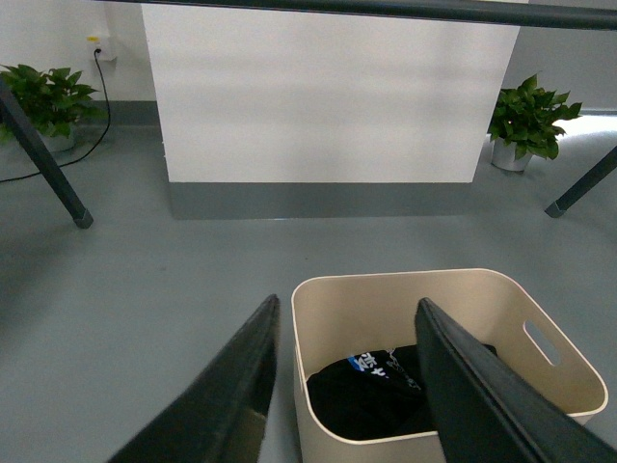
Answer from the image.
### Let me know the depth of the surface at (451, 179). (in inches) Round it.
47 inches

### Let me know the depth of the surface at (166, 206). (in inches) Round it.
47 inches

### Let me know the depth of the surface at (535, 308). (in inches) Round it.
22 inches

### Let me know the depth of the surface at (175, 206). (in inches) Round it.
43 inches

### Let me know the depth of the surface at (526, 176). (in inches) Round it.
63 inches

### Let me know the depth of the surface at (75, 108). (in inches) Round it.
55 inches

